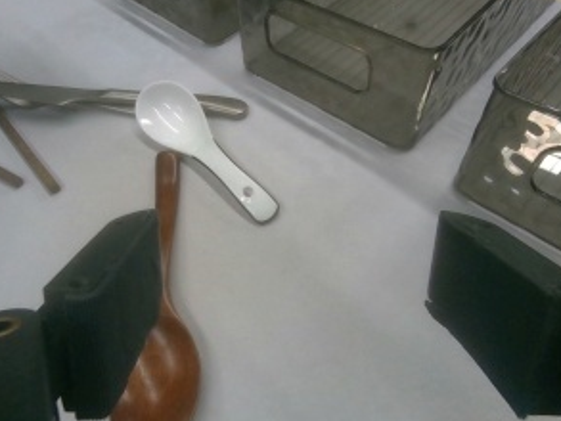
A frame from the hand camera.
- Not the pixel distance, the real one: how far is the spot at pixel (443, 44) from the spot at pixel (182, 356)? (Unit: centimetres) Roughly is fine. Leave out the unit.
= 20
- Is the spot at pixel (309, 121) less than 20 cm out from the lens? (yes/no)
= no
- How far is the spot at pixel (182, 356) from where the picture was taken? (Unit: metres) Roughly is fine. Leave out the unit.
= 0.19
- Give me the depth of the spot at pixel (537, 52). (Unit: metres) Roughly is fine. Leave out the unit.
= 0.23
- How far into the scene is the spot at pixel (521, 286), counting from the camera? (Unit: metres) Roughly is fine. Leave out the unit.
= 0.07
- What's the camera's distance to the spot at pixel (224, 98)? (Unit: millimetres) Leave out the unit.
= 305
